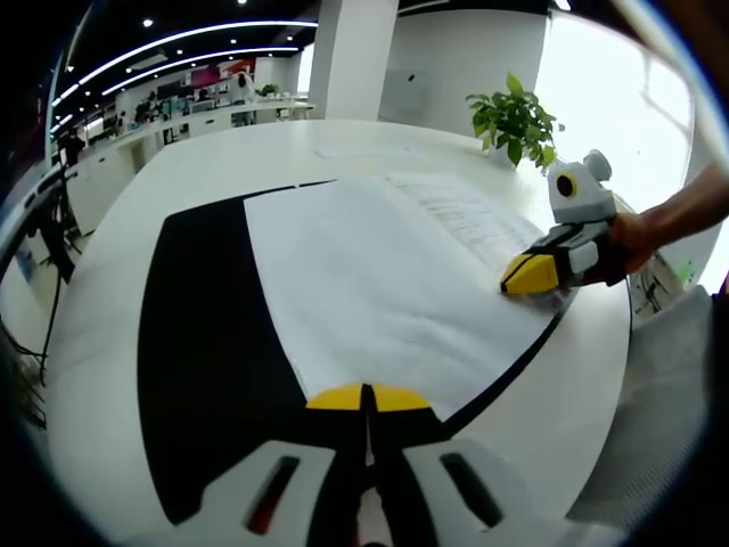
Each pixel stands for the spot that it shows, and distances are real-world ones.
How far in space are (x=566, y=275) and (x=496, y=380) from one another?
111 mm

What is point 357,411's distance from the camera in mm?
76

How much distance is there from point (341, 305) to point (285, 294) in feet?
0.133

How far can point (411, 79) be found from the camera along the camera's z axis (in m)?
2.420

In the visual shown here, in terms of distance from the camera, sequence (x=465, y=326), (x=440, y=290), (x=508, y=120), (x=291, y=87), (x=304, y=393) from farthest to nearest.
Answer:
1. (x=291, y=87)
2. (x=508, y=120)
3. (x=440, y=290)
4. (x=465, y=326)
5. (x=304, y=393)

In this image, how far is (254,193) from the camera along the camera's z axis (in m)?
0.278

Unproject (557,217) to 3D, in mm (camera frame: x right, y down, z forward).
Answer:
(213, -63, 200)

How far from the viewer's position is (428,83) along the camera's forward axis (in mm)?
2286

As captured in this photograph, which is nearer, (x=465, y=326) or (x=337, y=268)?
(x=465, y=326)

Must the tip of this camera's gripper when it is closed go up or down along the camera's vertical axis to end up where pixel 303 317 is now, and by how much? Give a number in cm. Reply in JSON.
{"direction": "up", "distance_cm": 3.0}

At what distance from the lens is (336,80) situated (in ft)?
6.593

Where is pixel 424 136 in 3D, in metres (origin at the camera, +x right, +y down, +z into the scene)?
(0.234, -0.558, 0.843)

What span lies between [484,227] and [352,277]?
190 millimetres

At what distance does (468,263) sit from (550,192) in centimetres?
13.5

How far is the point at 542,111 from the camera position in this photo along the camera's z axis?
54.5 centimetres

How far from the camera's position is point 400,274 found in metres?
0.190

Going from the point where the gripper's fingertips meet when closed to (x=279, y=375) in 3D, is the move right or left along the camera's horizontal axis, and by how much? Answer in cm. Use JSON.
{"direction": "left", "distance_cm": 5.2}

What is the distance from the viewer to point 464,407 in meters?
0.116

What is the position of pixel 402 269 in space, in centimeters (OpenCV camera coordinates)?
(2.9, -0.3, 19.5)

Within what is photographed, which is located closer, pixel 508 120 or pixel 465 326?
pixel 465 326

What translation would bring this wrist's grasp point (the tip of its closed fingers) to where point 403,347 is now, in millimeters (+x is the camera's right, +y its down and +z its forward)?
(19, -13, 26)

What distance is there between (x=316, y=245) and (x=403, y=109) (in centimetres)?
346.6

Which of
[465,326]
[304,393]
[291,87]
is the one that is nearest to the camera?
[304,393]

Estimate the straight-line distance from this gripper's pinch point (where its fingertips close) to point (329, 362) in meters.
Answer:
0.029

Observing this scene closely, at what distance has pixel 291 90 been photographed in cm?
487.6

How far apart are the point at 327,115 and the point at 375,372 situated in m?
2.897
